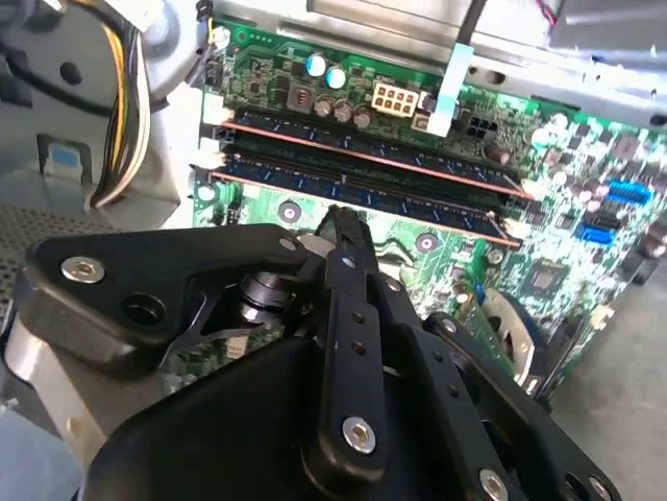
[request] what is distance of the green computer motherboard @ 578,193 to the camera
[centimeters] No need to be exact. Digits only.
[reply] 20
